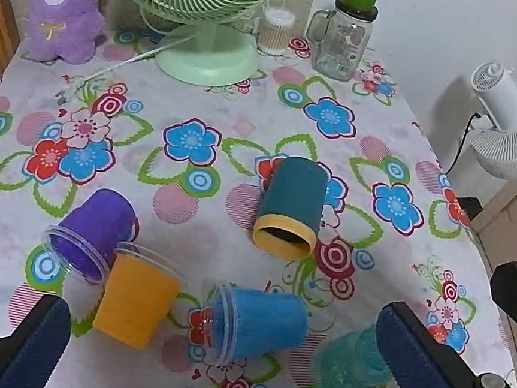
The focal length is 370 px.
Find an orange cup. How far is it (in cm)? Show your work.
Pixel: (142, 284)
Edges: (106, 281), (167, 312)
Size in pixels = √((167 - 106)² + (312 - 281)²) = 68 px
True size ≈ 6.0 cm
Distance from the camera = focal length · true size / size in pixels = 370 · 6.0 / 68 = 32.6 cm
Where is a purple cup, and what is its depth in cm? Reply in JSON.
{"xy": [85, 241], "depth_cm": 30.9}
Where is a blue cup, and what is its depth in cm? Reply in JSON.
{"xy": [252, 322], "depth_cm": 29.0}
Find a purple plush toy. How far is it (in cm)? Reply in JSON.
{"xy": [66, 22], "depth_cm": 50.1}
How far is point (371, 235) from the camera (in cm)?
42.8
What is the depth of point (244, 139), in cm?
49.7
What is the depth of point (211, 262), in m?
0.388
